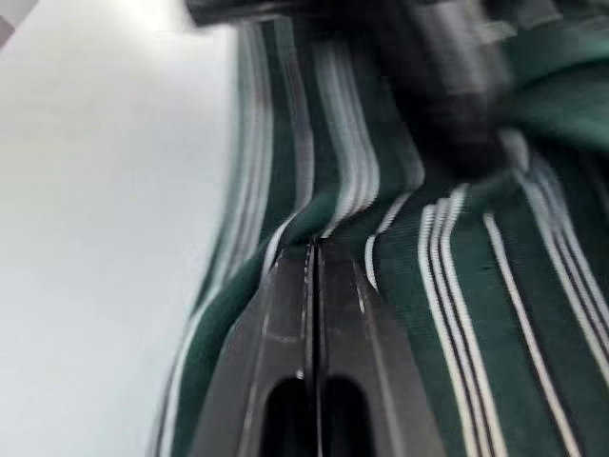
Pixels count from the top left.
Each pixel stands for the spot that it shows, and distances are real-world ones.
Q: Please compute the straight-line distance between pixel [567, 362] and pixel [469, 344].
A: It comes to 2.6 centimeters.
Q: How far do you reckon pixel [321, 93] is from pixel [491, 354]?
A: Looks like 11.2 centimeters.
Q: Need the farther of pixel [402, 158] and pixel [567, 362] from the camera.
A: Pixel [402, 158] is the more distant one.
Q: Between pixel [402, 158] and pixel [205, 322], how far is it?
A: About 8.5 centimeters.
